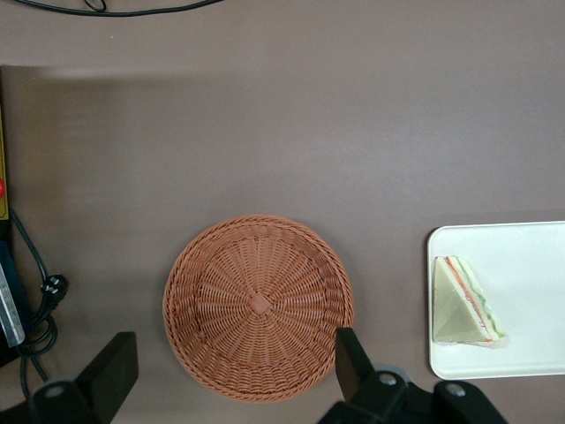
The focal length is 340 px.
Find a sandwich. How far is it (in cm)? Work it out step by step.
Pixel: (463, 317)
Opposite edges: (468, 265), (468, 343)
Apparent size = 343 - 265 = 78 px
Physical size ≈ 12.7 cm
Depth = focal length × physical size / apparent size = 340 × 12.7 / 78 = 55.4 cm
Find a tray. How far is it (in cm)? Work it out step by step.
Pixel: (516, 260)
Opposite edges: (495, 224), (497, 376)
Apparent size = √((497 - 495)² + (376 - 224)²) = 152 px
Physical size ≈ 26.5 cm
Depth = focal length × physical size / apparent size = 340 × 26.5 / 152 = 59.3 cm
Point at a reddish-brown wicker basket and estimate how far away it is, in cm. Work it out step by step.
Pixel: (258, 299)
Opposite edges: (219, 392), (295, 222)
Apparent size = √((295 - 219)² + (392 - 222)²) = 186 px
Physical size ≈ 28.8 cm
Depth = focal length × physical size / apparent size = 340 × 28.8 / 186 = 52.6 cm
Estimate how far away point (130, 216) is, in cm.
57.3
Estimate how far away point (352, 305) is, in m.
0.53
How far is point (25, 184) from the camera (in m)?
0.57
